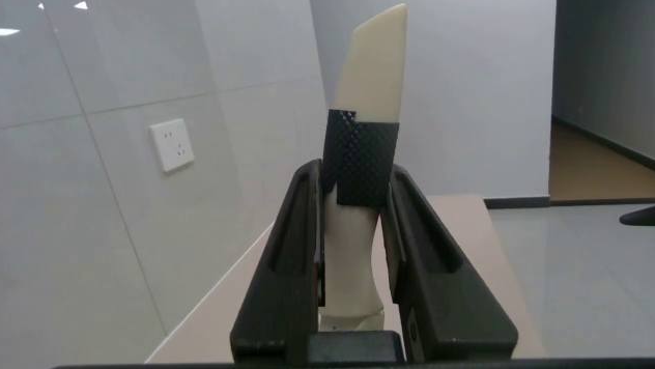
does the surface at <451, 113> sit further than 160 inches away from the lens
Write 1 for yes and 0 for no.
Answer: 0
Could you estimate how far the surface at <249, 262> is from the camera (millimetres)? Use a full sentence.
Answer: Measured from the camera, the surface at <249, 262> is 810 millimetres away.
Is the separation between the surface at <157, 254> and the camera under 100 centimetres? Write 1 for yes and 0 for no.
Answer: 1
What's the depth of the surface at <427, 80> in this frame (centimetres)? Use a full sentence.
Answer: The z-distance from the camera to the surface at <427, 80> is 187.2 centimetres.
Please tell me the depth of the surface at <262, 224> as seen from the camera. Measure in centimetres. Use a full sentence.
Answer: From where the picture was taken, the surface at <262, 224> is about 92.2 centimetres away.
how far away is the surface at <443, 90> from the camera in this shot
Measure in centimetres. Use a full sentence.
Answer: In this image, the depth of the surface at <443, 90> is roughly 188.8 centimetres.
